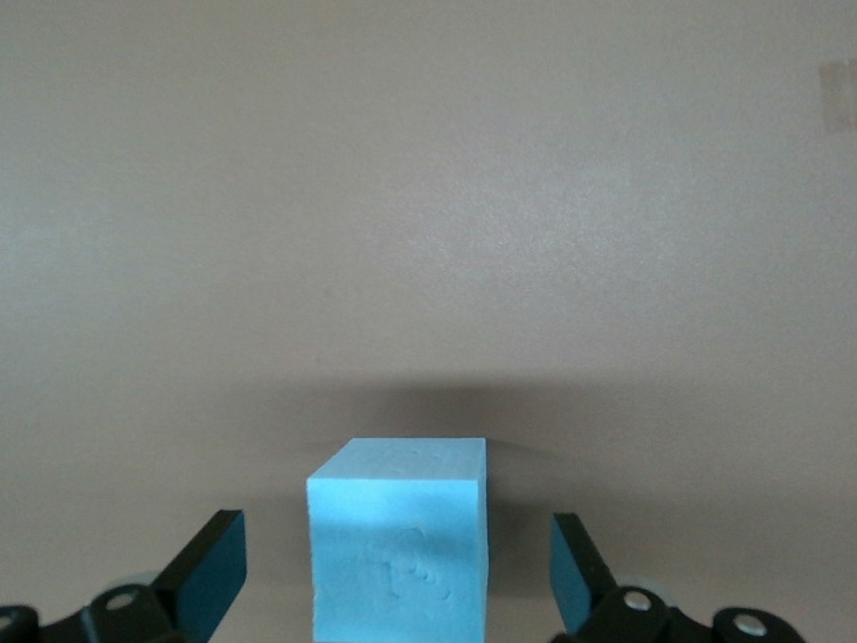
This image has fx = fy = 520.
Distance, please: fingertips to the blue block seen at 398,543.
0.6 centimetres
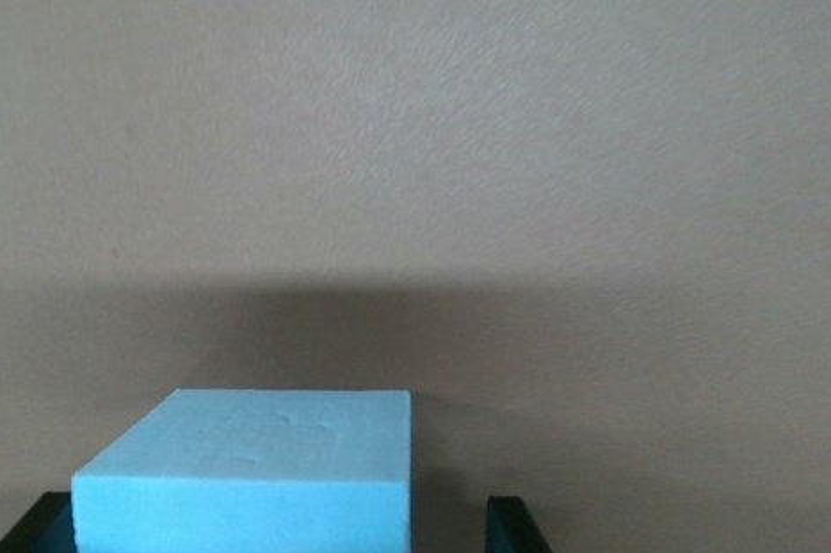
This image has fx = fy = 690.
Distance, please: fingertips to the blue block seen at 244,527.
5.1 centimetres
